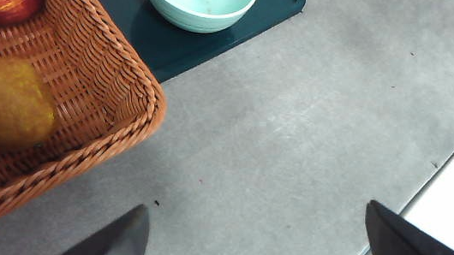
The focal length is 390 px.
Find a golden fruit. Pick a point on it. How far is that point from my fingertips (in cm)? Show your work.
Where the fingertips would meet: at (262, 213), depth ~ 12.3 cm
Golden fruit: at (12, 104), depth ~ 27.6 cm
Ahead = object depth - fingertip depth = 27.6 - 12.3 = 15.3 cm
Right of the fingertips ~ -17.5 cm
Down from the fingertips ~ -4.1 cm
Distance = sqrt(ahead**2 + right**2 + down**2) = sqrt(15.3**2 + (-17.5)**2 + (-4.1)**2) = 23.6 cm
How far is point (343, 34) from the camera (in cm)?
50.8
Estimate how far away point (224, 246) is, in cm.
33.9
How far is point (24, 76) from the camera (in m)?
0.290
